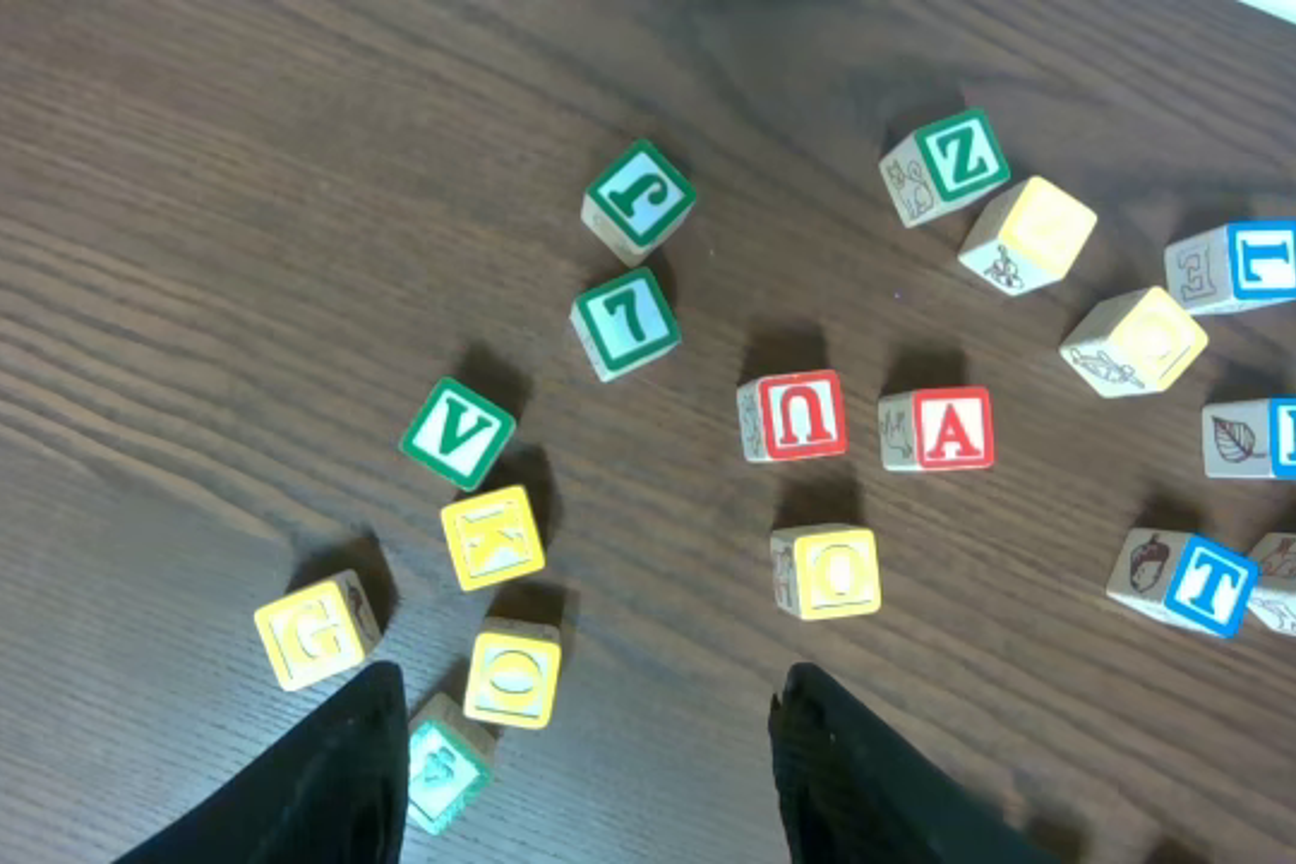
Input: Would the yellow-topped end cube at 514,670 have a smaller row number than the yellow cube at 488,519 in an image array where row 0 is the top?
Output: No
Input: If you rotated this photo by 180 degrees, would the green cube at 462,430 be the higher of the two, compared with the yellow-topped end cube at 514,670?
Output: No
